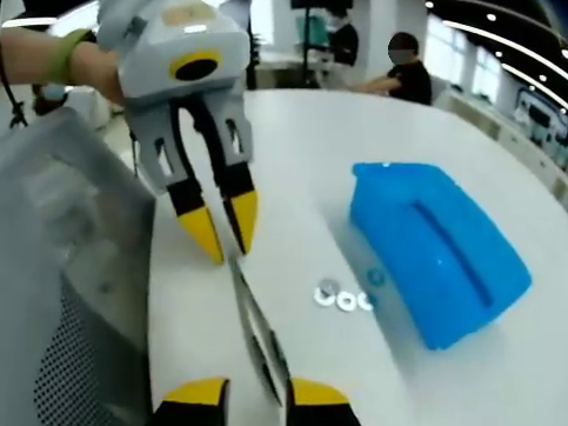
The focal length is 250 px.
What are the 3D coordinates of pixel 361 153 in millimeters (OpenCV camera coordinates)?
(121, -95, 369)

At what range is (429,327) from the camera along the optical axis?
140 mm

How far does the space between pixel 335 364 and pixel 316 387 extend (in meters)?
0.062

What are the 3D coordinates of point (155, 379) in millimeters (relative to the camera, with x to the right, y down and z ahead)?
(-80, 102, 115)

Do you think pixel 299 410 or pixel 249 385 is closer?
pixel 299 410

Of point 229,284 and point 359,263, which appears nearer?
point 229,284

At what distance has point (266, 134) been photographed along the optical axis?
1.316 feet

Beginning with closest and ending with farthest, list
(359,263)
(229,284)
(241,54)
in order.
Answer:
(241,54), (229,284), (359,263)

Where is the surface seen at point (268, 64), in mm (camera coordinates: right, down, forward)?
(-87, -1274, 1845)

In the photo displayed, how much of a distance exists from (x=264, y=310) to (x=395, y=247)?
4.34 inches

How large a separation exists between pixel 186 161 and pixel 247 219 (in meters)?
0.063

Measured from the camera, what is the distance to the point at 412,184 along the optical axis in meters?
0.256

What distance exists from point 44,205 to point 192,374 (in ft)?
0.553

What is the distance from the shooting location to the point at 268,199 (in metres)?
0.260

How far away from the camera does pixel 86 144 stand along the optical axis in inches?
7.30

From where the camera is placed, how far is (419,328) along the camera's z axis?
5.96 inches

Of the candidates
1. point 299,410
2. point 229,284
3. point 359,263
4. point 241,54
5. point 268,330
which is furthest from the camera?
point 359,263

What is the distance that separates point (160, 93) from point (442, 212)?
0.919ft

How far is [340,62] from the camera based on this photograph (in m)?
2.003

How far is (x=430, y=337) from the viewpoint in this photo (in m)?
0.138

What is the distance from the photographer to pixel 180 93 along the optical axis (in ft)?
0.468

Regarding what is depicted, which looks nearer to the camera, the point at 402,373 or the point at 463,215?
the point at 402,373
